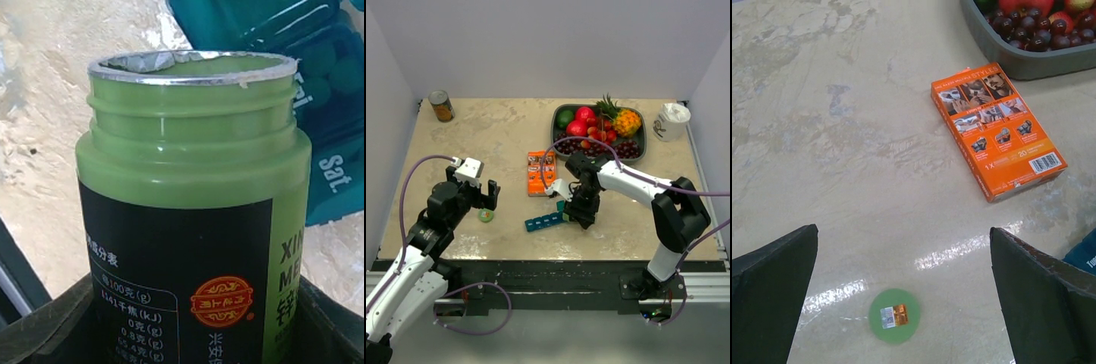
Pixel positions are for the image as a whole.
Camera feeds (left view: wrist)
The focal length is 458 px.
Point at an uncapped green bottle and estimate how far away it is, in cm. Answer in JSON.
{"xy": [188, 281], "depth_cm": 8.8}
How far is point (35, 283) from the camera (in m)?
0.25
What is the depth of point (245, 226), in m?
0.09
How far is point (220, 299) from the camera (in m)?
0.09
